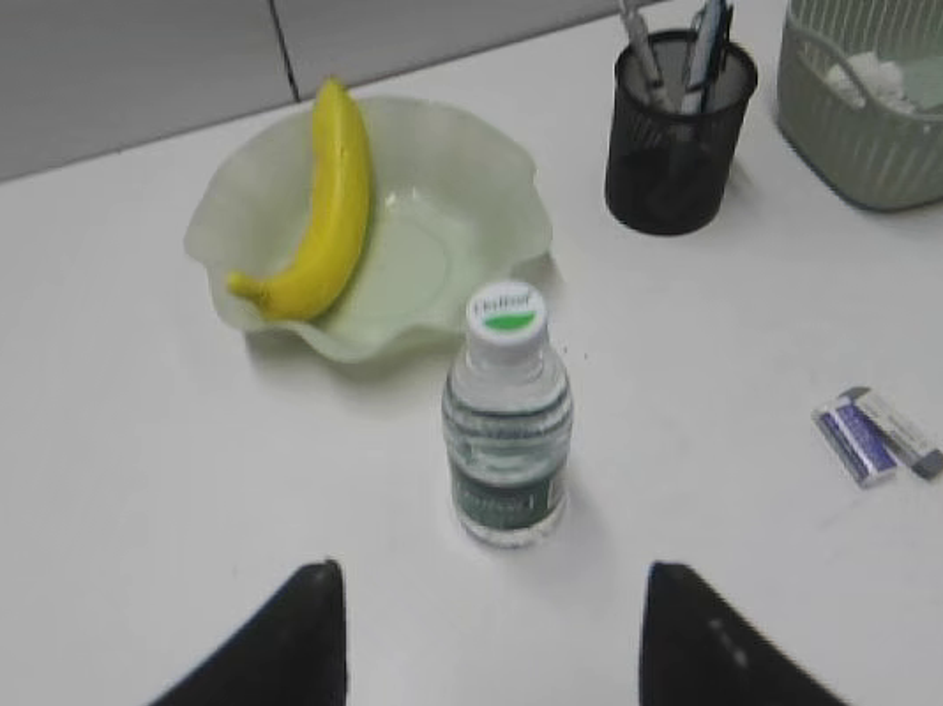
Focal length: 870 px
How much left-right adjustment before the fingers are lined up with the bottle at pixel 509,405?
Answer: 11 millimetres to the right
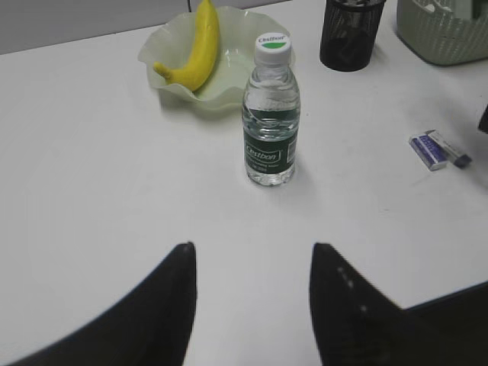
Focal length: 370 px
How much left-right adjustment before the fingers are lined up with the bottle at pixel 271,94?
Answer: 20 millimetres to the right
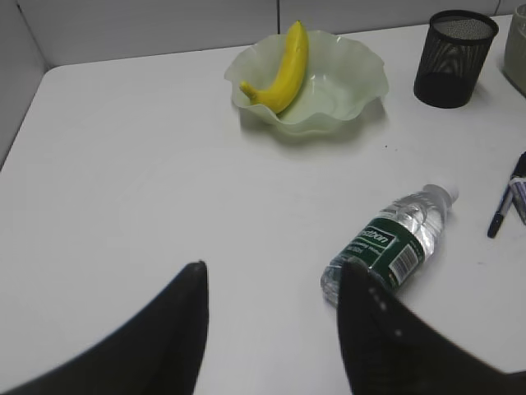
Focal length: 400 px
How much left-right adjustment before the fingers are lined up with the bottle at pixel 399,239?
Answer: 112 millimetres to the right
